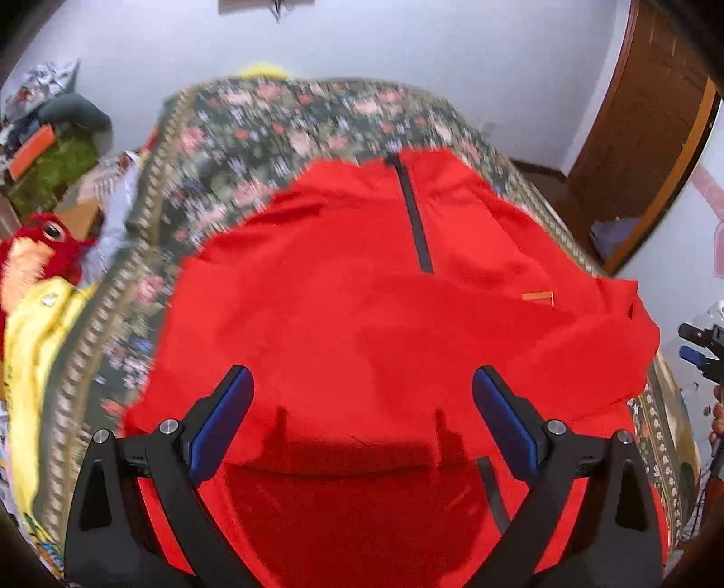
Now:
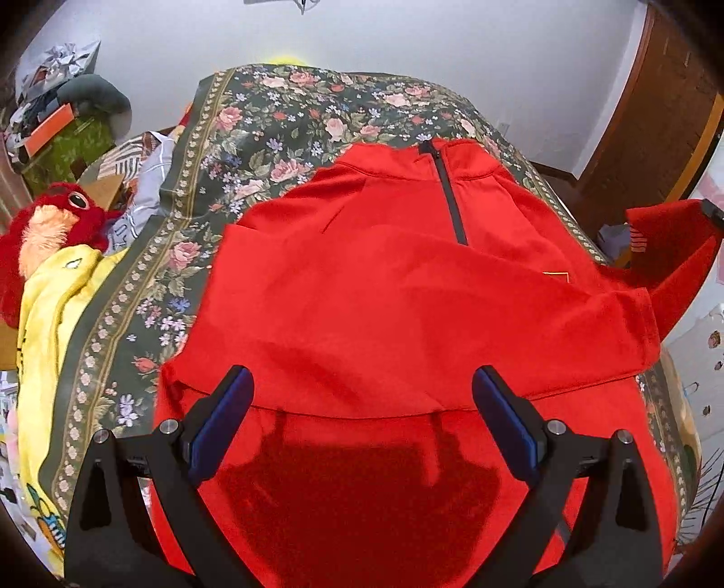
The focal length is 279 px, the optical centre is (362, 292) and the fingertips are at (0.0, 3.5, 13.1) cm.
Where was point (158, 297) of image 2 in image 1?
[123, 337]
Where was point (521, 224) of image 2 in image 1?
[499, 240]
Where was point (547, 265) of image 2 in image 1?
[528, 286]
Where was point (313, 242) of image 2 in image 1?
[268, 276]
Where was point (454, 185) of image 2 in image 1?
[420, 203]
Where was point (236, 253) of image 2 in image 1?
[193, 291]
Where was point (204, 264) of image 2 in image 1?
[166, 302]
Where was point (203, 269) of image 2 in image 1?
[165, 308]
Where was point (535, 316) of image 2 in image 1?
[513, 346]
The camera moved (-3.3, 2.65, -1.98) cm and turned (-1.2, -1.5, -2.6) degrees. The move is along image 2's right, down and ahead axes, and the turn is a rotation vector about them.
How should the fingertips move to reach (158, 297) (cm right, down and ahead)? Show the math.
In image 1: (123, 337)
Lens distortion: too large to triangulate
Depth: about 24.4 cm
Right of the camera: about -22.4 cm
Down from the camera: about 0.6 cm
Offset = (right, down, depth) - fingertips = (-22.4, 0.6, 24.4) - (0.0, 3.5, 13.1) = (-22.4, -2.9, 11.3) cm
Between the fingers? no
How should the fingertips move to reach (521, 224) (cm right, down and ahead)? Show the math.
In image 1: (499, 240)
Lens distortion: too large to triangulate
Depth: about 27.9 cm
Right of the camera: about 18.4 cm
Down from the camera: about -7.9 cm
Offset = (right, down, depth) - fingertips = (18.4, -7.9, 27.9) - (0.0, 3.5, 13.1) = (18.4, -11.4, 14.8) cm
Between the fingers? no
